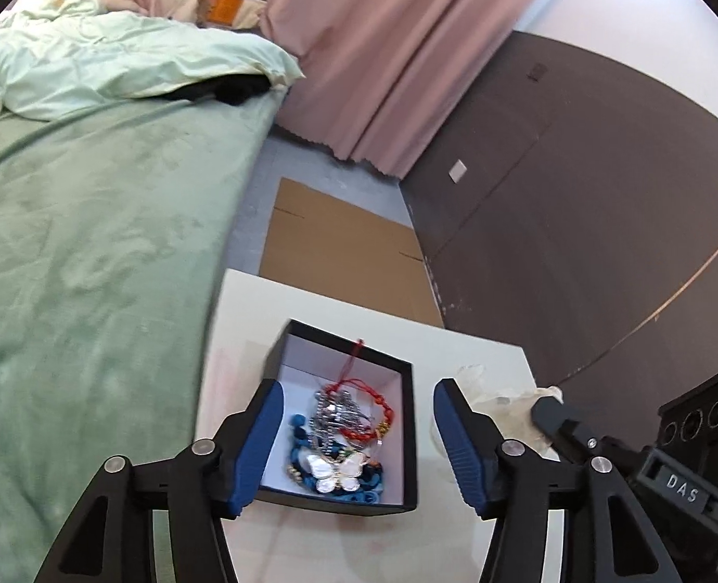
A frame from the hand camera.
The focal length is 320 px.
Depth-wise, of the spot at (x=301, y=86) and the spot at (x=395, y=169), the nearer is the spot at (x=301, y=86).
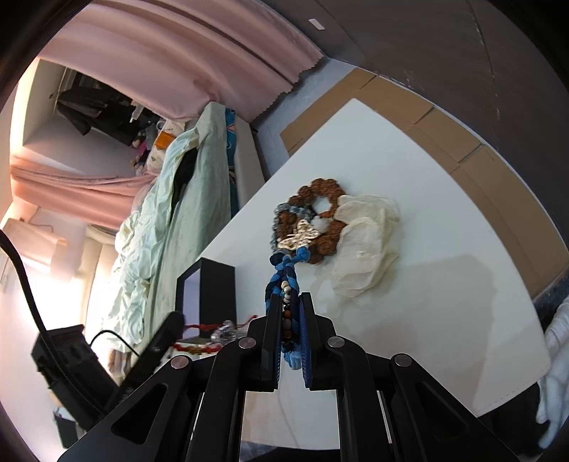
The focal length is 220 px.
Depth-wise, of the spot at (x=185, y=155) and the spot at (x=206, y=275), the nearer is the spot at (x=206, y=275).
